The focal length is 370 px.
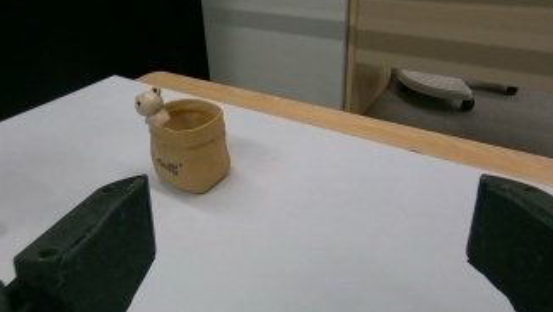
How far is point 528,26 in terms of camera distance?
118.2 cm

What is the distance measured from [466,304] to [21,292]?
0.930ft

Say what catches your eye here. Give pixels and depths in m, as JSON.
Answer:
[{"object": "pot", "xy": [188, 145], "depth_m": 0.355}]

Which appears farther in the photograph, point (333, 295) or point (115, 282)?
point (333, 295)

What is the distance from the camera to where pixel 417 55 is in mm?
1422

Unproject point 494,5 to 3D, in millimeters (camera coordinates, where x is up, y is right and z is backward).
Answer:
(485, 703, -1206)

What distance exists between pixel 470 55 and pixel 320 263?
50.71 inches

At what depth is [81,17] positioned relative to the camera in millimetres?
1123

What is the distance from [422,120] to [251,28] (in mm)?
904

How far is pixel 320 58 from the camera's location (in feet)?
5.235

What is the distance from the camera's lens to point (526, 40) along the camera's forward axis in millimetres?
1203

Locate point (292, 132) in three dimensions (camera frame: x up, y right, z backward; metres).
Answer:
(0.031, 0.021, -0.491)

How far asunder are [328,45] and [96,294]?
1.576m

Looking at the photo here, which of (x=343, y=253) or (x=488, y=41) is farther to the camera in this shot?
(x=488, y=41)

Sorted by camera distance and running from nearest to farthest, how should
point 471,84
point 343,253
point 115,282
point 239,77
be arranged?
point 115,282 < point 343,253 < point 239,77 < point 471,84

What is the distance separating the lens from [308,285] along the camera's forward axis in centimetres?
28.3

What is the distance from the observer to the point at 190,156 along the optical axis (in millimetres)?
362

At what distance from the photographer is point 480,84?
6.816 ft
